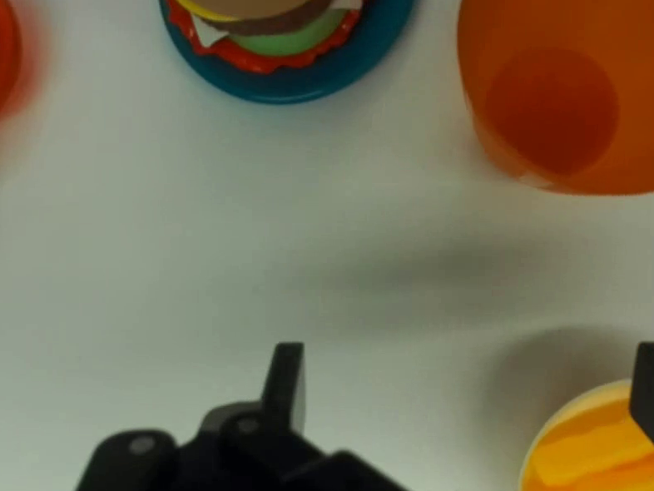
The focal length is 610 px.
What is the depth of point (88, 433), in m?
0.24
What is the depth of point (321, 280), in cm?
23.2
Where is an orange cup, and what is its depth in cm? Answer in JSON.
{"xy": [624, 76], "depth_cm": 20.6}
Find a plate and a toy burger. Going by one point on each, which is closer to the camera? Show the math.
Plate: at (295, 86), depth ≈ 21.5 cm
Toy burger: at (262, 34), depth ≈ 18.8 cm
Compare the depths: 18.8 < 21.5
Answer: toy burger
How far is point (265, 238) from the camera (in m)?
0.23
